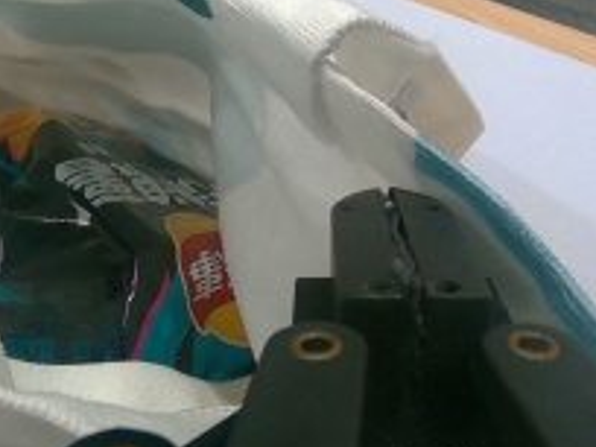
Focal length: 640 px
### Depth estimate for the point at (167, 255), please.
20 cm

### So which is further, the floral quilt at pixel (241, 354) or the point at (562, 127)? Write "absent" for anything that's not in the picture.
absent

### The point at (460, 279) vs the point at (100, 226): is the first one farther from the camera?
no

